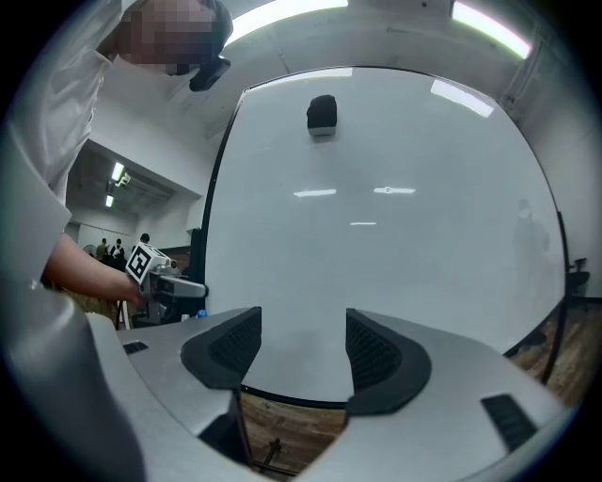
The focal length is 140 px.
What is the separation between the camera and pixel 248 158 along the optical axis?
270mm

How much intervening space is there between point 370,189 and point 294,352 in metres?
0.267

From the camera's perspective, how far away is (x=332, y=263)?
0.191 metres

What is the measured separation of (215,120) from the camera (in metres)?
1.730

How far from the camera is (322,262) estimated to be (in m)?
0.194

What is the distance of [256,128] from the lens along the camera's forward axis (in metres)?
0.288

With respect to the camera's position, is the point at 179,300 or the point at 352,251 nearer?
the point at 352,251

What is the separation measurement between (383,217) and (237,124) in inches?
17.28

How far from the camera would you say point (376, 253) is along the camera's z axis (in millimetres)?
178

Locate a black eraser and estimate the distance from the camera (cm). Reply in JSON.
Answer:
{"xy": [323, 114], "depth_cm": 21.5}

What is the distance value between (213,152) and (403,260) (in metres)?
2.983

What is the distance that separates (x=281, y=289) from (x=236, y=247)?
0.357ft

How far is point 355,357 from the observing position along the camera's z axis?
0.236 feet

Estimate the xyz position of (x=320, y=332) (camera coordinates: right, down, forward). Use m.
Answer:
(0.024, 0.129, 0.177)

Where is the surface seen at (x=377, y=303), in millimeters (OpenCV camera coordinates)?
(98, 84, 166)

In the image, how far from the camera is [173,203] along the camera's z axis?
268.7 cm

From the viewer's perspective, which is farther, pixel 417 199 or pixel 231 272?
pixel 231 272
